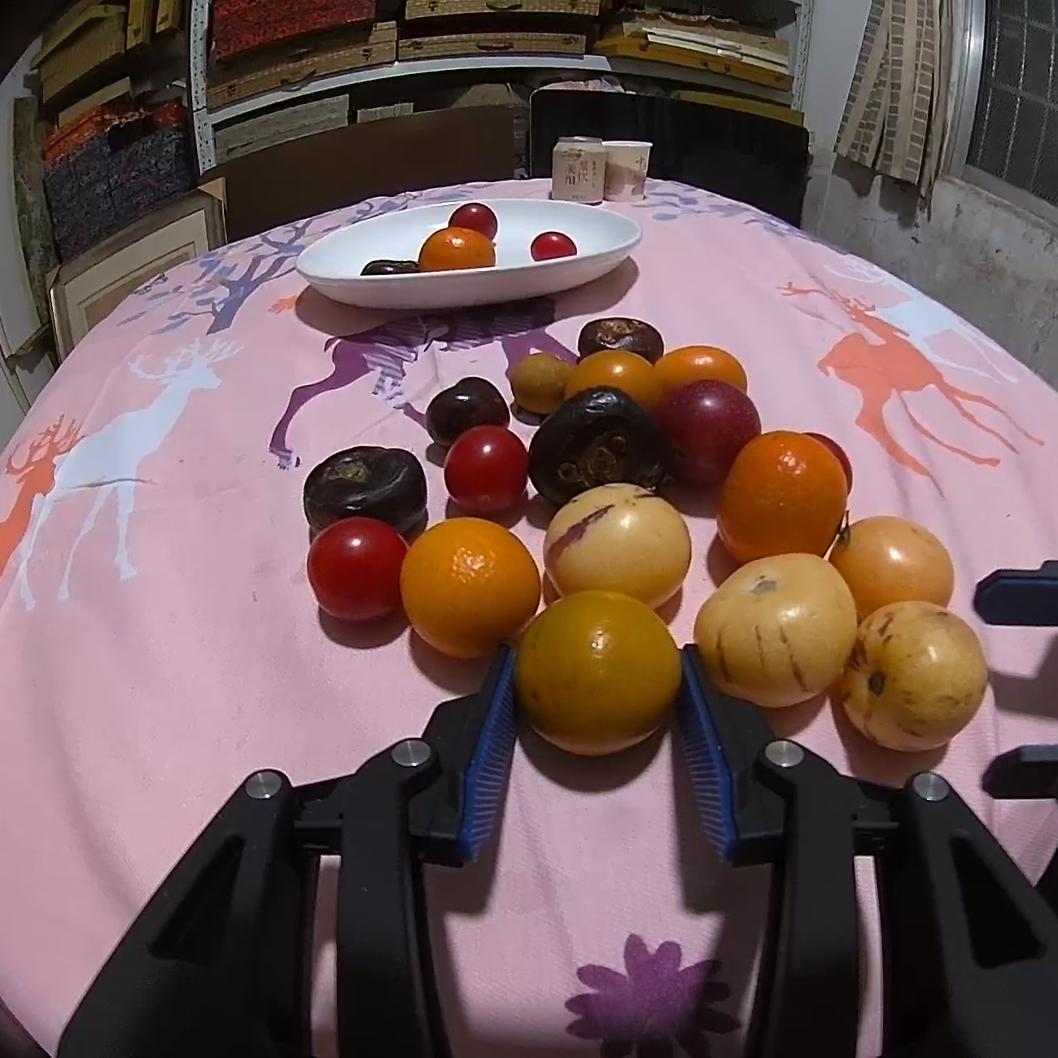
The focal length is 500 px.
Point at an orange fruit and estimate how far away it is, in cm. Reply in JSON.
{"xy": [469, 582], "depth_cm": 11.3}
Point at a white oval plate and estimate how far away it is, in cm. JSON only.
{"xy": [587, 229], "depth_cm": 36.6}
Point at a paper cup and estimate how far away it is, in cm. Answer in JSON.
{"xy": [627, 155], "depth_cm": 49.4}
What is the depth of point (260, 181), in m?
0.841
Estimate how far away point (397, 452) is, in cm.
15.8
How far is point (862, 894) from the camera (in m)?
0.082
